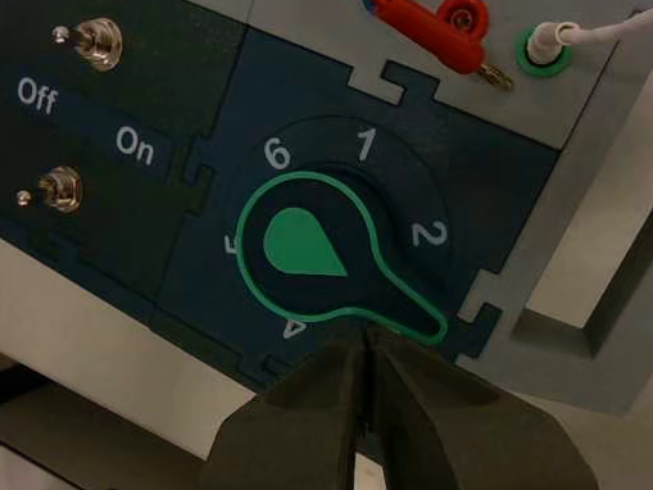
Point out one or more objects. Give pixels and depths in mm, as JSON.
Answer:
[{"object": "knob", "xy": [305, 248], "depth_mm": 147}]

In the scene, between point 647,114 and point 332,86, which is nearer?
point 332,86

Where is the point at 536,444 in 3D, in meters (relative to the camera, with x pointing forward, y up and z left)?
(0.074, -0.028, -0.029)

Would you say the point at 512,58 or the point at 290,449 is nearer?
the point at 290,449

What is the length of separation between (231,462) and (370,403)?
0.06 m

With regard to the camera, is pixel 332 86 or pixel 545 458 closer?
pixel 545 458

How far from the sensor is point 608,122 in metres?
0.14

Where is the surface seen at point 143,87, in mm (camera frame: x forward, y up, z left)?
(182, 52, 61)

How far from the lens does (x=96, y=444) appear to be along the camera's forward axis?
0.49m

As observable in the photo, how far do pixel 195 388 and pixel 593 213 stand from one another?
0.706 ft

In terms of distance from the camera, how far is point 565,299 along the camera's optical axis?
22.8 cm

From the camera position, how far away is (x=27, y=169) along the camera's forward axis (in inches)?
8.05

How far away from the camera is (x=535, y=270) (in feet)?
0.49

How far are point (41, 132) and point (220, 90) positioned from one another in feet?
0.25

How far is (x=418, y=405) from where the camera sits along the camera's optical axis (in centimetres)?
8.9

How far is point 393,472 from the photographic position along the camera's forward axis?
11.2cm

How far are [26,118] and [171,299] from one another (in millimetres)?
87

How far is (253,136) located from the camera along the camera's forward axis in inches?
6.71
